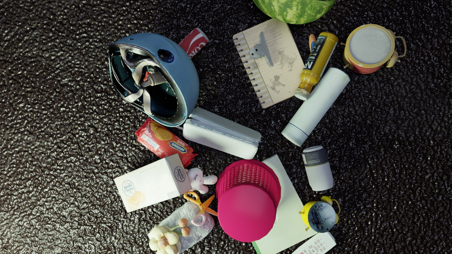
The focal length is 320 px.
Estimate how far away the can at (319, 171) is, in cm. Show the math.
Edges: (313, 146), (324, 190)
Real size parallel to the image plane ≈ 12.6 cm
Size in pixels = √((324 − 313)² + (190 − 146)²) = 45 px
Depth = focal length × real size / size in pixels = 320 × 12.6 / 45 = 89.6 cm
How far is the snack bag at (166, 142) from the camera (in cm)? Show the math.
Edges: (141, 126), (190, 163)
Real size parallel to the image plane ≈ 17.3 cm
Size in pixels = √((190 − 141)² + (163 − 126)²) = 61 px
Depth = focal length × real size / size in pixels = 320 × 17.3 / 61 = 90.8 cm
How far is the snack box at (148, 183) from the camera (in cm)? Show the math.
Edges: (120, 197), (185, 171)
Real size parallel to the image plane ≈ 18.8 cm
Size in pixels = √((185 − 120)² + (197 − 171)²) = 70 px
Depth = focal length × real size / size in pixels = 320 × 18.8 / 70 = 85.9 cm
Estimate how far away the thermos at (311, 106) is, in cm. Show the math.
Edges: (343, 71), (290, 141)
Real size parallel to the image plane ≈ 24.0 cm
Size in pixels = √((343 − 290)² + (141 − 71)²) = 88 px
Depth = focal length × real size / size in pixels = 320 × 24.0 / 88 = 87.3 cm
